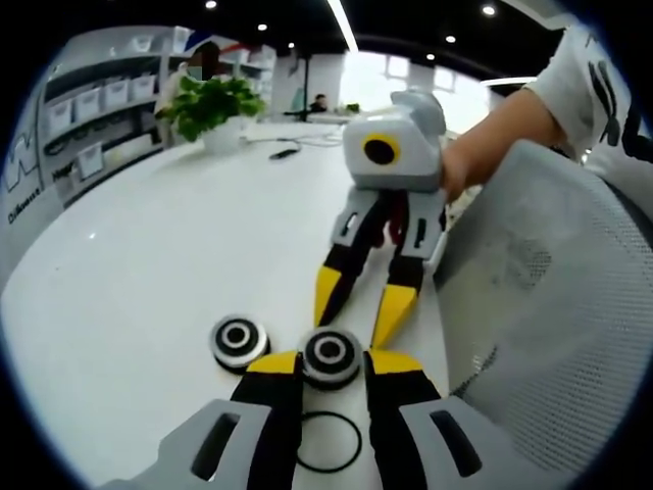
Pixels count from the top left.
Is the point at [251, 178] less than 7.4 inches away from where the picture was taken? -> No
How far from the camera would you say the point at [463, 265] is? (in inches) Number only. -> 8.4
closest to cam between the point at [233, 268] and the point at [368, 104]? -> point at [233, 268]
Estimate the distance between the camera and the point at [333, 104]. (in inches) Number only. -> 145.2
